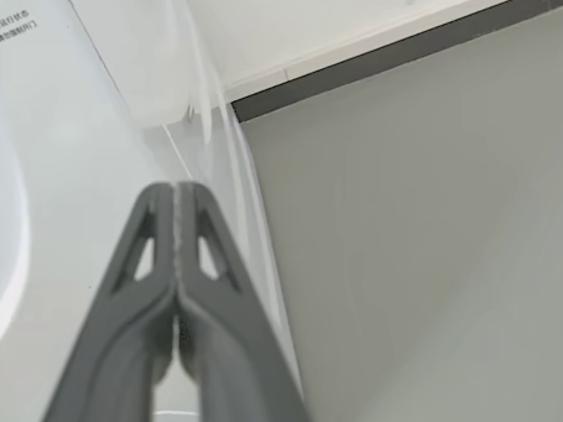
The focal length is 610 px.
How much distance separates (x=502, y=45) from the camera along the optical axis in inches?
38.50

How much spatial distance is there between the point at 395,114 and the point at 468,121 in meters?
0.108

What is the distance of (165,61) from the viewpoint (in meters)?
0.491

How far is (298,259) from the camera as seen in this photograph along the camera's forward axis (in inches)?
31.35

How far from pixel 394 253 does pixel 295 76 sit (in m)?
0.385

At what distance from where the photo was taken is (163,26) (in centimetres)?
53.6

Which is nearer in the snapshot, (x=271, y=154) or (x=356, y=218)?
(x=356, y=218)

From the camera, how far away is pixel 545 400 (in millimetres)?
579

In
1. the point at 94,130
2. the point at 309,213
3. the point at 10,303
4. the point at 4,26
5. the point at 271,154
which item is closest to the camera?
the point at 4,26

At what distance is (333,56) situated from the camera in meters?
0.990

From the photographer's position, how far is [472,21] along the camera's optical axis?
98.9 centimetres

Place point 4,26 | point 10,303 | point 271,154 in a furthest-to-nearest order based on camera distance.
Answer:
point 271,154, point 10,303, point 4,26

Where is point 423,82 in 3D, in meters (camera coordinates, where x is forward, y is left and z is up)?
(0.975, -0.214, 0.200)

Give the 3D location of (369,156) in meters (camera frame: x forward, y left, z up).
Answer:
(0.891, -0.120, 0.079)

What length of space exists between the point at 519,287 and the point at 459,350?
0.307 feet

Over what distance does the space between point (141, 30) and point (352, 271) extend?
1.380 feet

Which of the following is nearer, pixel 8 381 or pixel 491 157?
pixel 8 381

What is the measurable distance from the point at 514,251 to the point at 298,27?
47.3cm

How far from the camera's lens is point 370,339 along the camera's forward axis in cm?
67.7

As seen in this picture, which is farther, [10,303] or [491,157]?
[491,157]

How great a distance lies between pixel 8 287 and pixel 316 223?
0.484 m

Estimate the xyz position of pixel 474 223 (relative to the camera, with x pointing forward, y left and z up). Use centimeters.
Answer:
(74.7, -21.5, -1.2)

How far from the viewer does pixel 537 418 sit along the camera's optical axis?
22.45 inches
